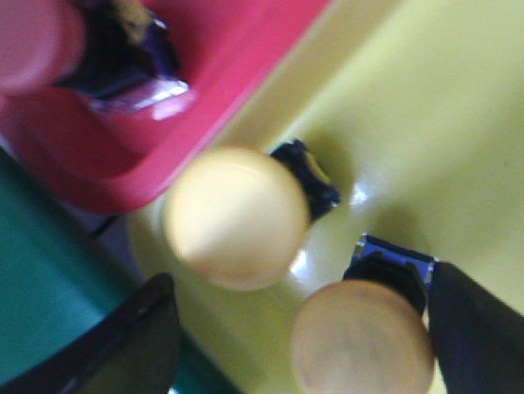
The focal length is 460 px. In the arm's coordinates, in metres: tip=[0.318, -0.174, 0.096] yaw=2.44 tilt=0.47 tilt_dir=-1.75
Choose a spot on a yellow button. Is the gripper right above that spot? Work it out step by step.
Yellow button: at (362, 347)
Where the gripper would land: (306, 304)
Offset right in the picture: about 0.014 m
Offset up in the picture: about -0.008 m
Picture right, in the arm's axes = (cos(yaw), sin(yaw)) = (cos(2.44), sin(2.44)) = (-0.764, 0.645)
Picture up, in the arm's axes = (-sin(yaw), cos(yaw)) = (-0.645, -0.764)
Move = offset right * picture right + offset up * picture up = 0.014 * (-0.764, 0.645) + (-0.008) * (-0.645, -0.764) = (-0.006, 0.015) m
New position = tip + move = (0.318, -0.174) + (-0.006, 0.015) = (0.312, -0.159) m
Length of the move = sqrt((-0.006)^2 + 0.015^2) = 0.016 m
Lined up (within 0.02 m)? 0.016 < 0.02, so yes
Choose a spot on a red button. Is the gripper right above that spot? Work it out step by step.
Red button: at (30, 28)
Where the gripper would land: (306, 304)
Offset right in the picture: about -0.074 m
Offset up in the picture: about 0.077 m
Picture right, in the arm's axes = (cos(yaw), sin(yaw)) = (cos(2.44), sin(2.44)) = (-0.764, 0.645)
Picture up, in the arm's axes = (-sin(yaw), cos(yaw)) = (-0.645, -0.764)
Move = offset right * picture right + offset up * picture up = -0.074 * (-0.764, 0.645) + 0.077 * (-0.645, -0.764) = (0.007, -0.107) m
New position = tip + move = (0.318, -0.174) + (0.007, -0.107) = (0.325, -0.281) m
Length of the move = sqrt(0.007^2 + (-0.107)^2) = 0.107 m
Lined up (within 0.02 m)? 0.107 >= 0.02, so no
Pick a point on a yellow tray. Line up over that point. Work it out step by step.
Yellow tray: at (490, 103)
Where the gripper would land: (306, 304)
Offset right in the picture: about 0.056 m
Offset up in the picture: about 0.061 m
Picture right, in the arm's axes = (cos(yaw), sin(yaw)) = (cos(2.44), sin(2.44)) = (-0.764, 0.645)
Picture up, in the arm's axes = (-sin(yaw), cos(yaw)) = (-0.645, -0.764)
Move = offset right * picture right + offset up * picture up = 0.056 * (-0.764, 0.645) + 0.061 * (-0.645, -0.764) = (-0.082, -0.010) m
New position = tip + move = (0.318, -0.174) + (-0.082, -0.010) = (0.236, -0.184) m
Length of the move = sqrt((-0.082)^2 + (-0.010)^2) = 0.083 m
Already lined up (within 0.02 m)? 0.083 >= 0.02, so no
